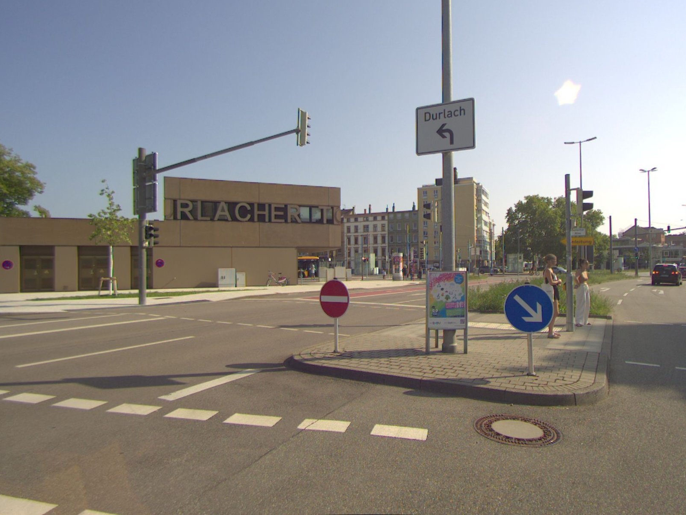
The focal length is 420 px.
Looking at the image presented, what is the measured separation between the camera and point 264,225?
3238cm

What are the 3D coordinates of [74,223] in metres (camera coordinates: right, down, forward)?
(-17.25, -2.09, 28.61)

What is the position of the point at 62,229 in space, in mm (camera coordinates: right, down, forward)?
(-17853, -1702, 28392)

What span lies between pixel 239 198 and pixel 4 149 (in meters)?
53.3

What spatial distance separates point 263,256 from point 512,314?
28.2m

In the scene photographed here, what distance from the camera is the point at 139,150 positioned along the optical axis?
58.9ft

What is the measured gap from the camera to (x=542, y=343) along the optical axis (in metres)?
7.51

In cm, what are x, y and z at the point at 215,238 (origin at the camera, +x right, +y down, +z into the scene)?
(-914, -128, 3129)

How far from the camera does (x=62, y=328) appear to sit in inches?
381

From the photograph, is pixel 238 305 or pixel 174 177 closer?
pixel 238 305

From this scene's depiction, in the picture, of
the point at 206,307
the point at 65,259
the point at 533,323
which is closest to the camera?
the point at 533,323

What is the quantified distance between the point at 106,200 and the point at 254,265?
454 inches

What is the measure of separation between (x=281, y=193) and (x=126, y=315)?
2191cm

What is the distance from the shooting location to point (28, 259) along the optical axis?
28074 millimetres

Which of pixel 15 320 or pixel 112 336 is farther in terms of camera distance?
pixel 15 320

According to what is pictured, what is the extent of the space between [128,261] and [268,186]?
1082 cm

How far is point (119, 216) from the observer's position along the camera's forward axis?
939 inches

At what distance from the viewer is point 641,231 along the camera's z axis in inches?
2005

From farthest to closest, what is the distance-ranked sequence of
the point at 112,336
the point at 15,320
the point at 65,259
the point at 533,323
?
the point at 65,259 → the point at 15,320 → the point at 112,336 → the point at 533,323

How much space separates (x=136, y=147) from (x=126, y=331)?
11.2 metres

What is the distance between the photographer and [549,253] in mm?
8791

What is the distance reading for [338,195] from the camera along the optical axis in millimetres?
34215
